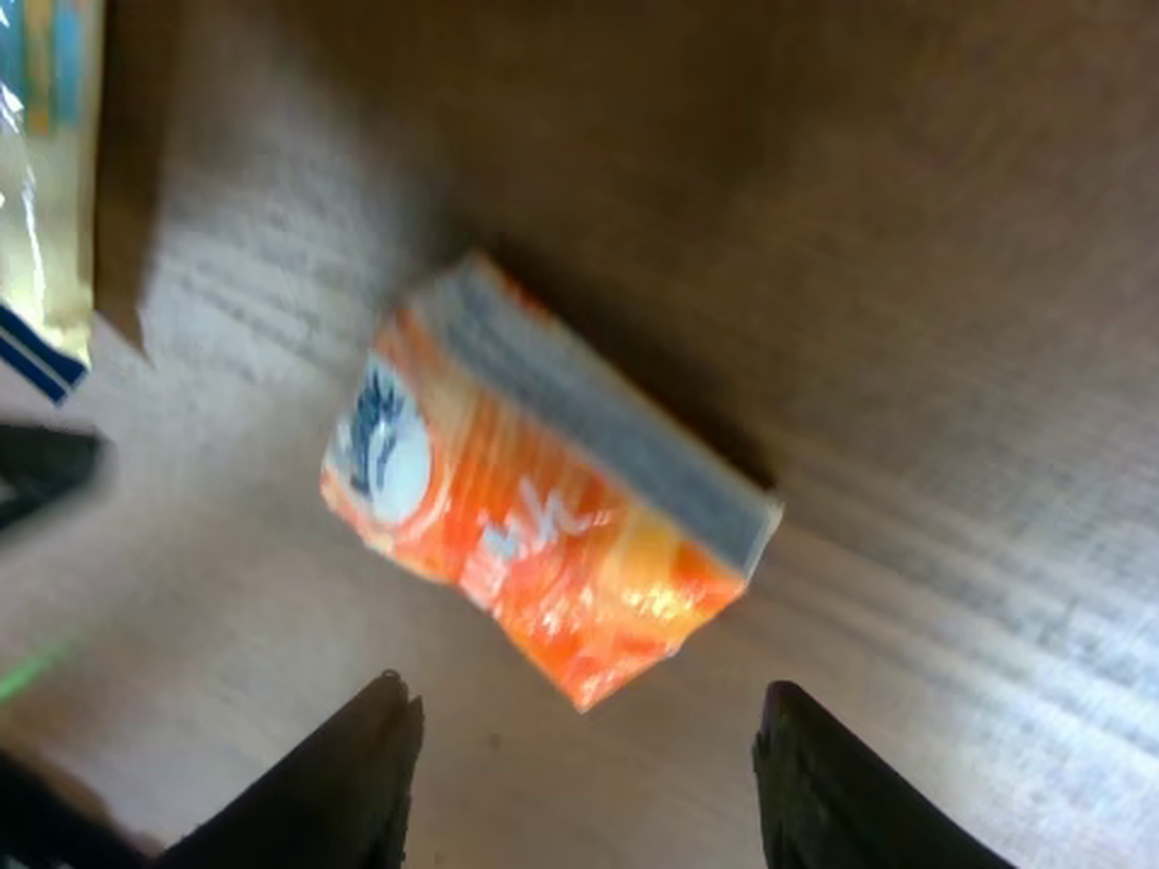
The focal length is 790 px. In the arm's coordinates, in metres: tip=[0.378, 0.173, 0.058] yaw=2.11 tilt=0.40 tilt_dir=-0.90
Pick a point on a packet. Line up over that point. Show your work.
Packet: pixel (517, 479)
Where the gripper would land: (669, 559)
Gap right in the picture ≈ -0.026 m
Gap up in the picture ≈ 0.010 m
Picture right, in the arm's axes = (cos(yaw), sin(yaw)) = (cos(2.11), sin(2.11)) = (-0.513, 0.858)
Picture up, in the arm's axes = (-sin(yaw), cos(yaw)) = (-0.858, -0.513)
Move = gap right × picture right + gap up × picture up = -0.026 × (-0.513, 0.858) + 0.010 × (-0.858, -0.513) = (0.005, -0.027) m
Goal = tip + move = (0.378, 0.173) + (0.005, -0.027) = (0.383, 0.146) m
Length of the move = √(0.005² + (-0.027)²) = 0.027 m
Lined up to begin with (within 0.02 m)? 0.027 ≥ 0.02, so no
